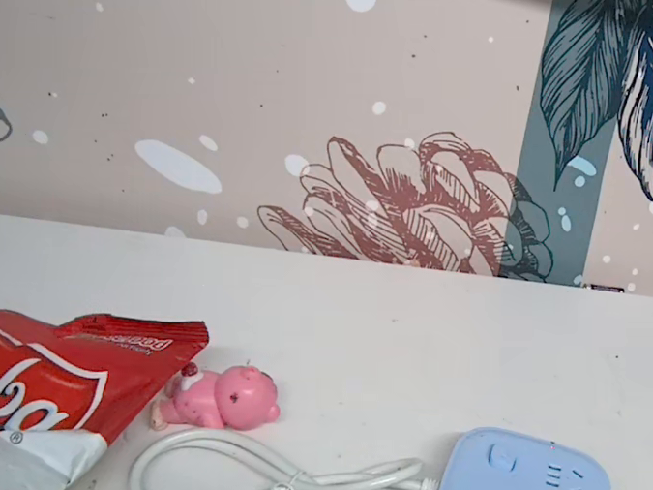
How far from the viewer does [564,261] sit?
2.039 ft

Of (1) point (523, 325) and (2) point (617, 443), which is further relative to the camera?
(1) point (523, 325)

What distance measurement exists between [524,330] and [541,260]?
4.52 inches

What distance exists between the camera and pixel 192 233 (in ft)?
2.099

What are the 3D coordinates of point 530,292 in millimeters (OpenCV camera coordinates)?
(185, 40, 584)

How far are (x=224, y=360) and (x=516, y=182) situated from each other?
0.949 ft

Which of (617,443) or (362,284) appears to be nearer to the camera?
(617,443)

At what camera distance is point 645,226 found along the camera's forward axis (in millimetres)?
599

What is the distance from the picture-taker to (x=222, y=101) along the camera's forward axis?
1.937 ft

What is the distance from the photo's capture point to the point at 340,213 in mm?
622

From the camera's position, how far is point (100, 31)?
1.892ft

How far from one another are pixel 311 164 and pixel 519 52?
7.85 inches

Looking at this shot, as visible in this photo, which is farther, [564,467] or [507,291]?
[507,291]

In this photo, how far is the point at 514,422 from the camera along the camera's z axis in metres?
0.438

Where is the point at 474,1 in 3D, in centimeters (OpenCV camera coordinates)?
(12.0, -18.5, 53.5)

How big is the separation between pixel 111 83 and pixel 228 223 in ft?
0.419

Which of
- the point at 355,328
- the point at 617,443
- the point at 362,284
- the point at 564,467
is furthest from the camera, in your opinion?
the point at 362,284

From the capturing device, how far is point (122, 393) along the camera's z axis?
393 millimetres

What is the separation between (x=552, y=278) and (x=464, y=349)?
17.3cm

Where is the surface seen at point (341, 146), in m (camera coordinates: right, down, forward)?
(0.018, -0.078, 0.597)

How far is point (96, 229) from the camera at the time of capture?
2.015ft

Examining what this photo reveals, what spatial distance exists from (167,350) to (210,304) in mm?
132

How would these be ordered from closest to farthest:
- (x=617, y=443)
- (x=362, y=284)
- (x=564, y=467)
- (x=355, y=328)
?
(x=564, y=467), (x=617, y=443), (x=355, y=328), (x=362, y=284)
